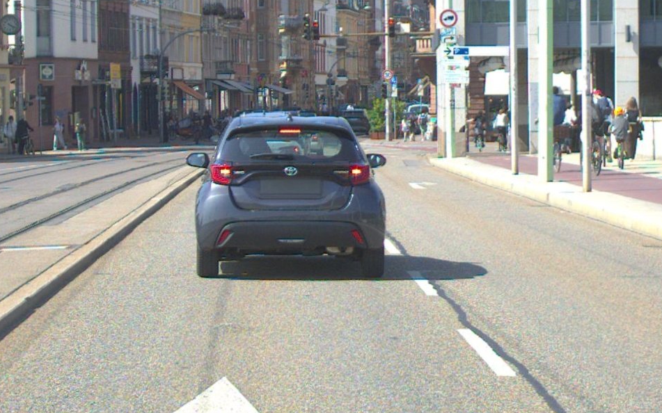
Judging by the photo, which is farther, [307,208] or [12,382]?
[307,208]

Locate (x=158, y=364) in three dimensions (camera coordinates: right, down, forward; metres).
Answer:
(-1.05, 0.95, 14.48)

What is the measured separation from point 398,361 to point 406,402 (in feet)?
7.18

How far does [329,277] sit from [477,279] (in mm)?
1383

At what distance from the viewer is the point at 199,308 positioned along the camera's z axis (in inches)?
722

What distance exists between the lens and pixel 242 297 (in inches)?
766

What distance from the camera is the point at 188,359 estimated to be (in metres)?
14.8

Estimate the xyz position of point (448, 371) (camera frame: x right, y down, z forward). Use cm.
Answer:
(70, 98, 1421)

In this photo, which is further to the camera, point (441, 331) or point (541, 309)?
point (541, 309)

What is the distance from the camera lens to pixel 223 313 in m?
18.1

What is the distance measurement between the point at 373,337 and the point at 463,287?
4647 mm

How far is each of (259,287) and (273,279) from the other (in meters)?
0.96

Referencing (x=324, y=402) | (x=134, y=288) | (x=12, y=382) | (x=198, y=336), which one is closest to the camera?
(x=324, y=402)

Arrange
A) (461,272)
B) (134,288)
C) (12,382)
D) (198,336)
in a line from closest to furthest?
(12,382) → (198,336) → (134,288) → (461,272)

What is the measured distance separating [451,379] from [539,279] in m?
8.11

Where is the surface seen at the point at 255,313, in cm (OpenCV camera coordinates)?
(-57, 81, 1816)

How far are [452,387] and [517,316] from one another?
4657 millimetres

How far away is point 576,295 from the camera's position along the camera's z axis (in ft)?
65.7

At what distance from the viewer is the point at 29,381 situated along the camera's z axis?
13.4 meters

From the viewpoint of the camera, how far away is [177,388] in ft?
43.2

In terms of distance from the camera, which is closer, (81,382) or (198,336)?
(81,382)

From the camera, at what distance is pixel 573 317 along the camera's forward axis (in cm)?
1801

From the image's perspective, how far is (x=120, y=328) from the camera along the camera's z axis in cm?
1688
